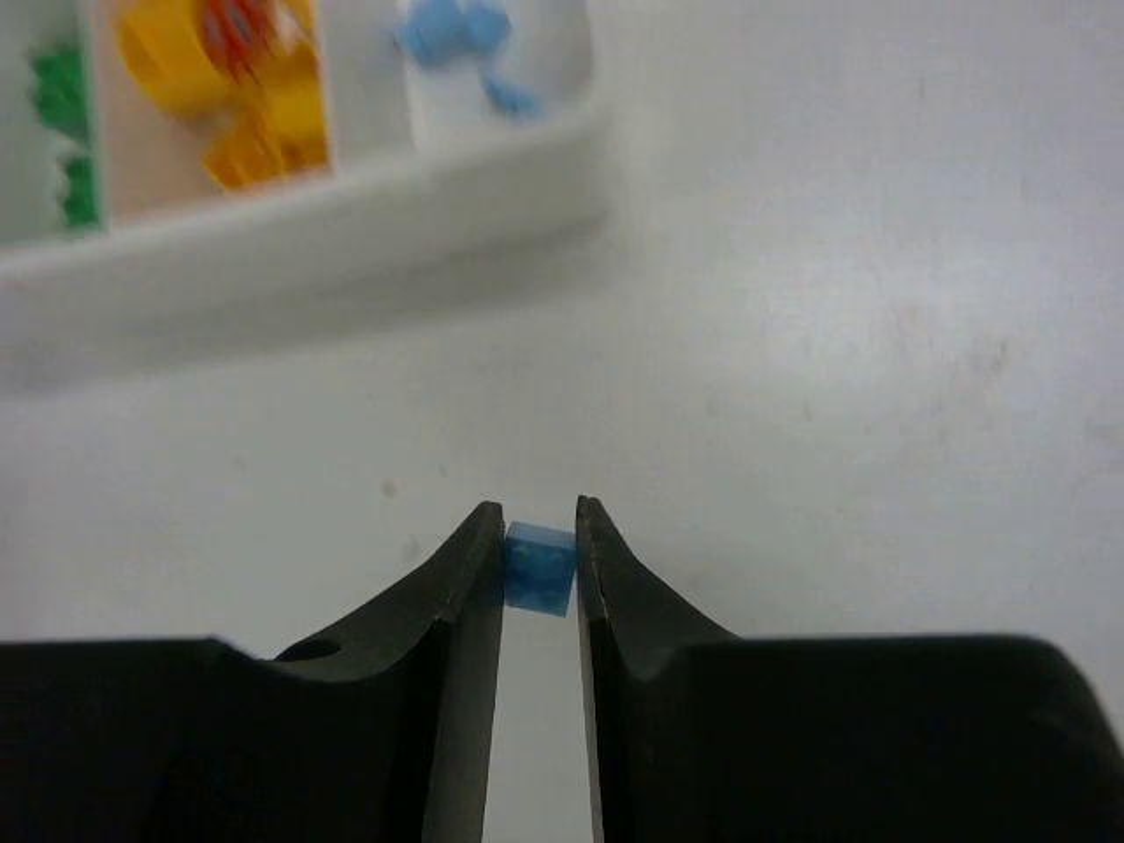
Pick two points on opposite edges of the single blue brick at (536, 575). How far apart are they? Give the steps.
Real size ≈ 1.7 cm
Edge pixels: (530, 609), (545, 526)
Size in pixels = √((545 − 530)² + (609 − 526)²) = 84 px
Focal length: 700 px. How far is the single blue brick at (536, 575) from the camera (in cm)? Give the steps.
Depth = focal length × real size / size in pixels = 700 × 1.7 / 84 = 14.2 cm
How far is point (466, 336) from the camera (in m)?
0.271
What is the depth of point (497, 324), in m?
0.268
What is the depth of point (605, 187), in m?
0.228
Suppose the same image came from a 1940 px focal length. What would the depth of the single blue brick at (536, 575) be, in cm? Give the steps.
Depth = focal length × real size / size in pixels = 1940 × 1.7 / 84 = 39.3 cm
